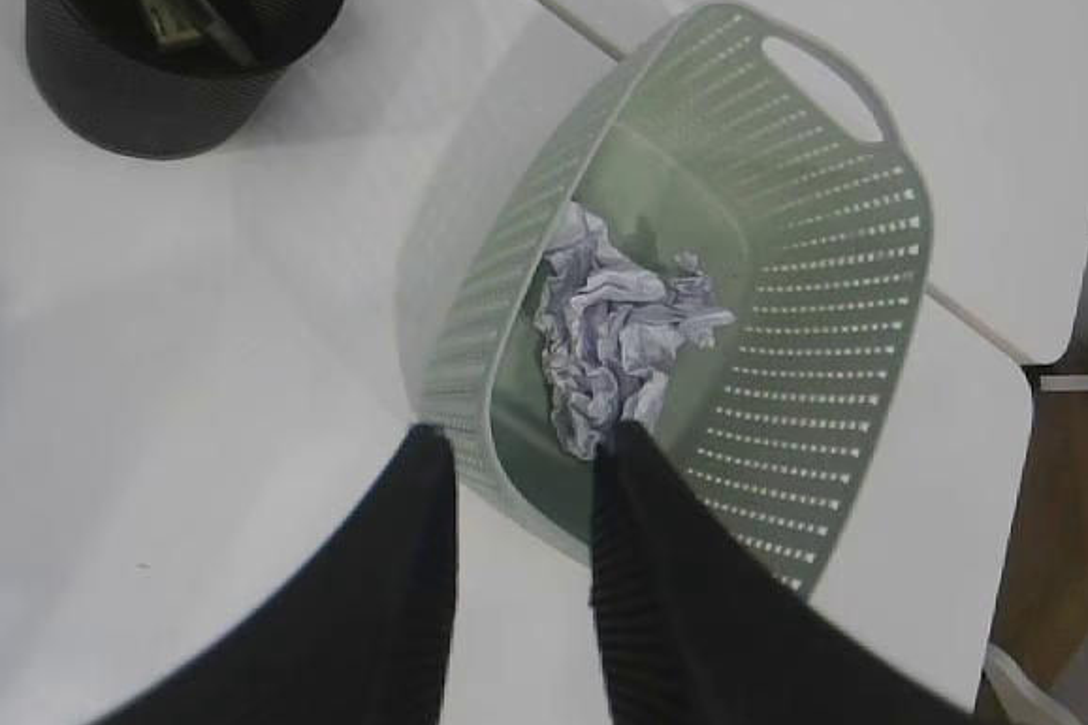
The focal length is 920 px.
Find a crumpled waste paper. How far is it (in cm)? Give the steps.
Pixel: (614, 330)
Edge pixels: (566, 450), (647, 270)
Size in the image = √((647 - 566)² + (450 - 270)²) = 197 px
Real size ≈ 7.9 cm
Depth = focal length · real size / size in the image = 920 · 7.9 / 197 = 36.9 cm
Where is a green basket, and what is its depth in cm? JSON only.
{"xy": [810, 313], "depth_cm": 41.4}
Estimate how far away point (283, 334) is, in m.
0.342
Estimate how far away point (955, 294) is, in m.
0.524
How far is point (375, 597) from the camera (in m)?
0.078
